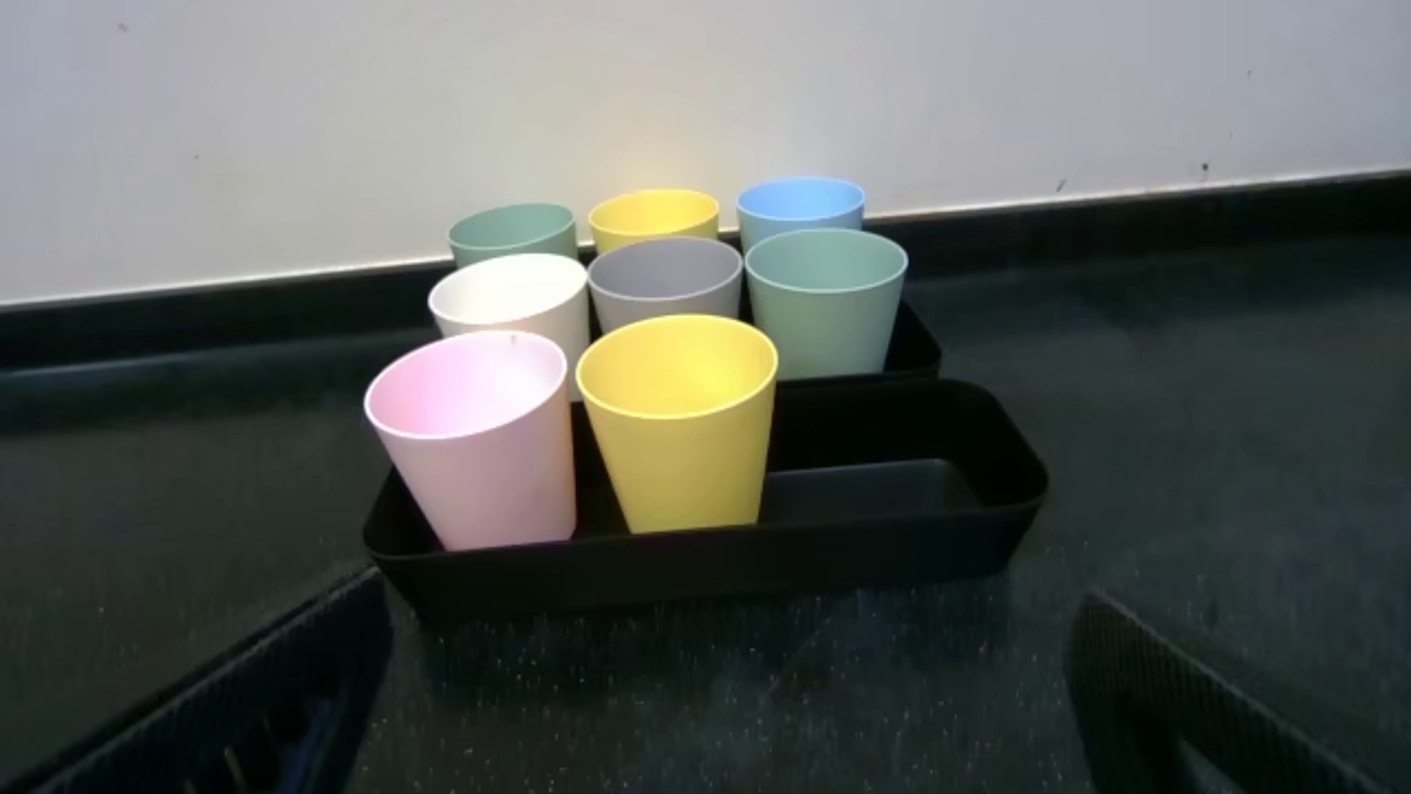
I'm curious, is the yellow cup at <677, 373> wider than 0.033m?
yes

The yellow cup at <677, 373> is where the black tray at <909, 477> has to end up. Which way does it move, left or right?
left

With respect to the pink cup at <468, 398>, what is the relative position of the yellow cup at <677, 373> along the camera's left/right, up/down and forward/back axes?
0.091m to the right; 0.011m up; 0.001m forward

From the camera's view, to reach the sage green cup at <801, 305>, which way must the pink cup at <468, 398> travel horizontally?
right

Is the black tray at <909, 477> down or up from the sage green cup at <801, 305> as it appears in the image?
down

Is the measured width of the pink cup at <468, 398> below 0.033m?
no

